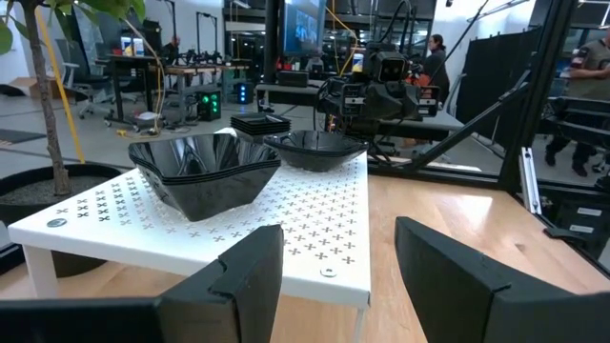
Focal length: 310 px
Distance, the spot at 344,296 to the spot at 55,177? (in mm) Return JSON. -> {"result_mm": 357}
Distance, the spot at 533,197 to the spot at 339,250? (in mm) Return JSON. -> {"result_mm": 617}
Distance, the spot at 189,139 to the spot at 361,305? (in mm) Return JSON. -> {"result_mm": 202}
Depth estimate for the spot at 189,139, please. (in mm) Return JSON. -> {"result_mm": 275}
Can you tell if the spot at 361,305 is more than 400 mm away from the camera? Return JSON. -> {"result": false}
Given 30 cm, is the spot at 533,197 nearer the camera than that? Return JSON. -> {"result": false}
